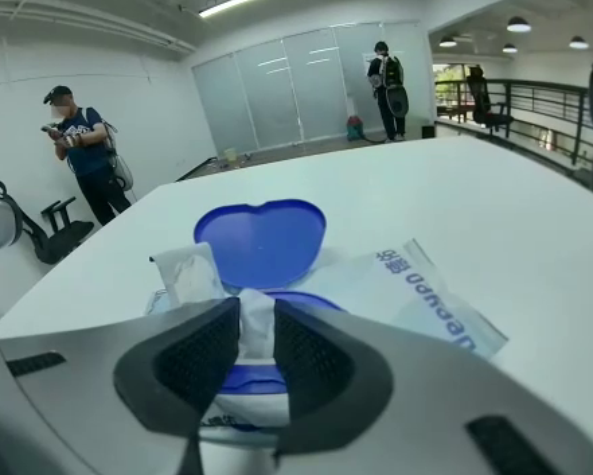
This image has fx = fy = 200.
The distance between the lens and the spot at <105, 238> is 28 cm.
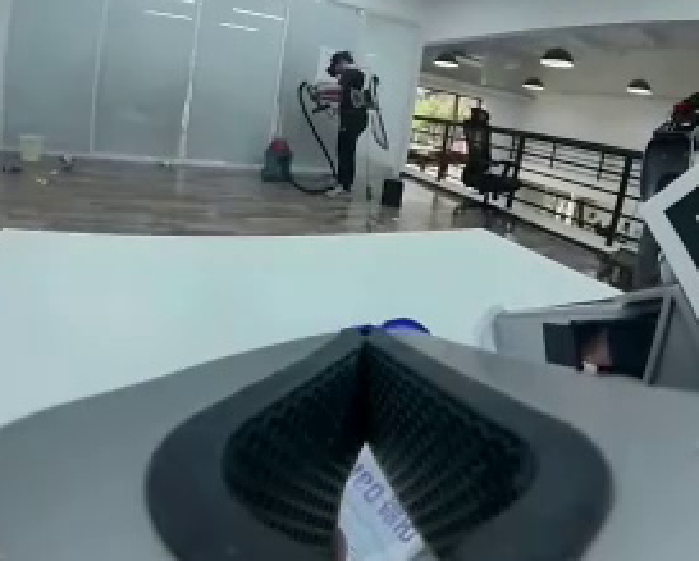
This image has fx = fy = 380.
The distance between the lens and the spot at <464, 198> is 490 cm.
